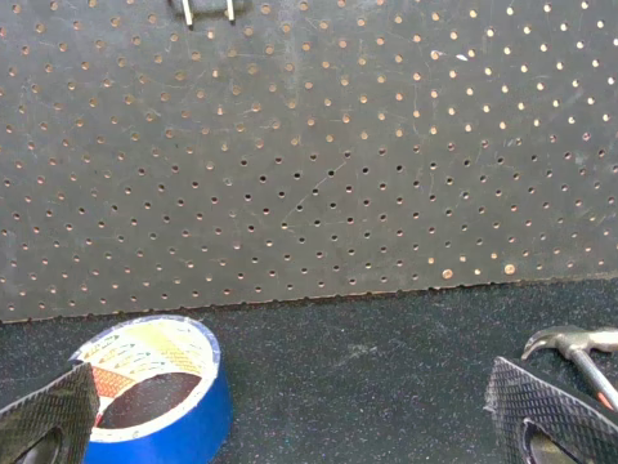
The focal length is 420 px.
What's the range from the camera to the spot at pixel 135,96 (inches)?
11.6
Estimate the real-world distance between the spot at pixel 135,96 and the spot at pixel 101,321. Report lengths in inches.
7.2
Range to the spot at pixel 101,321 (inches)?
13.5
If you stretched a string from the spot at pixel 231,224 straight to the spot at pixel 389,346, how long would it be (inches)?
5.9
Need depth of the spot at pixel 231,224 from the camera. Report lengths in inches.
12.9
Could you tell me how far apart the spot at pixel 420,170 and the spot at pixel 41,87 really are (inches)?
11.0
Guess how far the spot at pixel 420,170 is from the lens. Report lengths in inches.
12.6
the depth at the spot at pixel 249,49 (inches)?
11.3
